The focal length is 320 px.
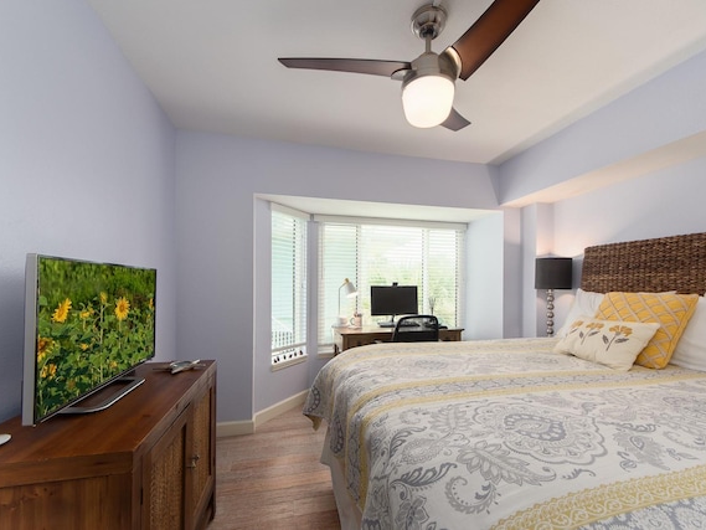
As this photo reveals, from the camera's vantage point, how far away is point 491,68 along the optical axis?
6.12 ft

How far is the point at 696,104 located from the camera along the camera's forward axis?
171 cm

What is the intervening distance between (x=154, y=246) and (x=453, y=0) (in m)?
2.25

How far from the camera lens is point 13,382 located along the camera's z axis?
107 cm

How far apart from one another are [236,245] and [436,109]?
1.96 metres

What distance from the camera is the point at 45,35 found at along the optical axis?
1227 millimetres

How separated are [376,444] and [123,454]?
27.0 inches

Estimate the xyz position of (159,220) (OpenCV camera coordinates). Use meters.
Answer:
(-1.38, -0.32, 2.34)

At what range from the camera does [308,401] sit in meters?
1.98

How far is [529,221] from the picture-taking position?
3.30 metres

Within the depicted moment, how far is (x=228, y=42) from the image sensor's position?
1.71 m

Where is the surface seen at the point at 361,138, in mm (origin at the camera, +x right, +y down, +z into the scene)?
(79, -1097, 2798)

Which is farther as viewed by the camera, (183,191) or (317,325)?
(317,325)

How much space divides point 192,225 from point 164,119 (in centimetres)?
80

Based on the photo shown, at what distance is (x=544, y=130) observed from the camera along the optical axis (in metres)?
2.63

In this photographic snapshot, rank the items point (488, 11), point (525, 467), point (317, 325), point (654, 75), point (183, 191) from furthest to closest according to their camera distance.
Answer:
point (317, 325) → point (183, 191) → point (654, 75) → point (488, 11) → point (525, 467)

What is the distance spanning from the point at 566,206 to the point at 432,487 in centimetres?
315

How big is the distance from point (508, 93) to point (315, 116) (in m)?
1.35

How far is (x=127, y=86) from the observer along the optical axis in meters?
1.85

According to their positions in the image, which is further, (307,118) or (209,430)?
(307,118)

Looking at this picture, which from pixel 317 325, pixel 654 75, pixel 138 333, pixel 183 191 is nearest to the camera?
pixel 138 333

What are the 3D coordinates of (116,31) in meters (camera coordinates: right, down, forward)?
(-1.19, -1.17, 1.65)

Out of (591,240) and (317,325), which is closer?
(591,240)
